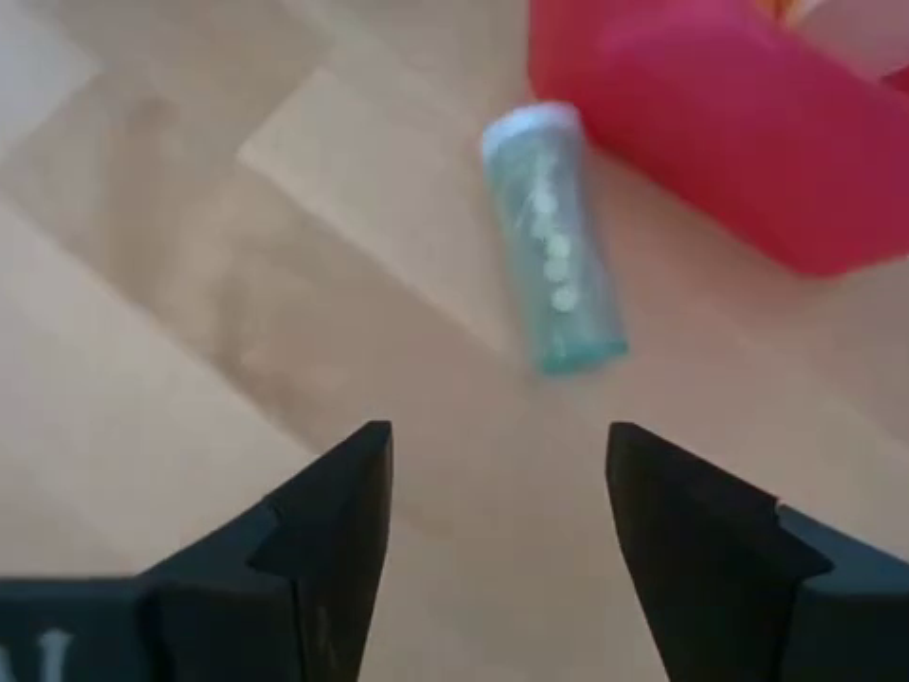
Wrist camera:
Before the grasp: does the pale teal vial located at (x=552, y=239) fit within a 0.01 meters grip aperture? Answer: Nope.
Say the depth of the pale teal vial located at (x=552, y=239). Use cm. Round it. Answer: 15 centimeters.
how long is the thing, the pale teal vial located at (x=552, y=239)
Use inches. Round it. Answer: 3 inches.
